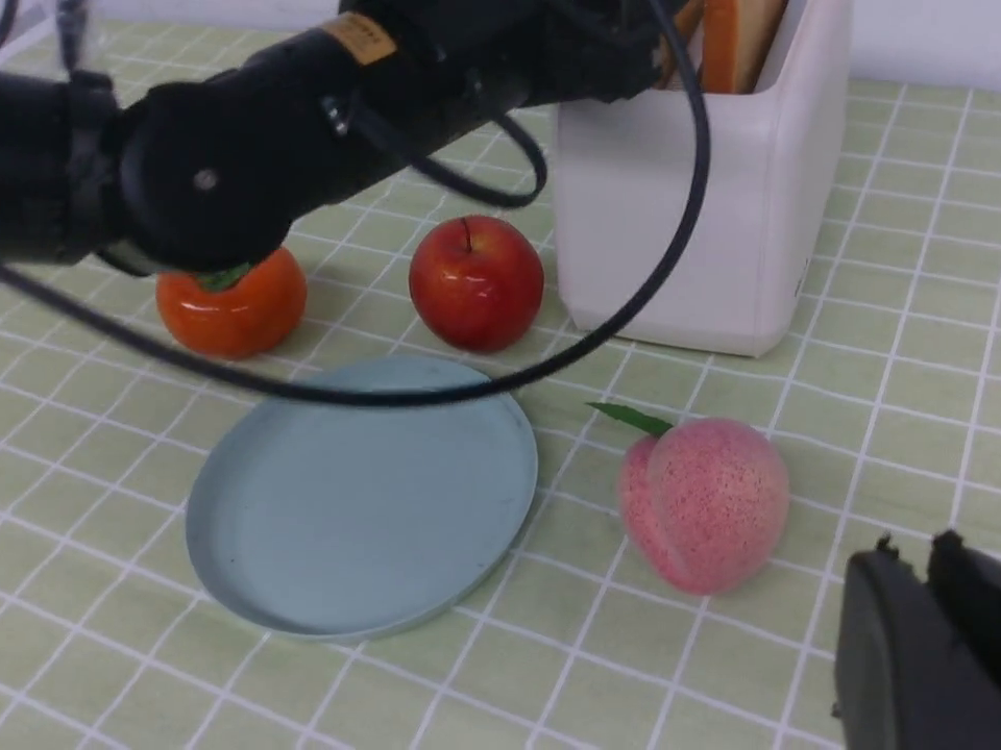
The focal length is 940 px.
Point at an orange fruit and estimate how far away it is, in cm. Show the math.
Location: (233, 305)
Edges: (164, 325), (307, 294)
Apparent span = sqrt((307 - 164)^2 + (325 - 294)^2) = 146 px
Real span: about 8.7 cm
Depth = focal length * real span / apparent span = 940 * 8.7 / 146 = 56.0 cm
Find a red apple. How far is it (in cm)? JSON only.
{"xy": [475, 281], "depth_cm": 53.4}
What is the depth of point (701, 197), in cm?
43.7
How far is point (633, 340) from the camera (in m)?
0.572
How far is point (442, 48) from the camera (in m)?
0.357
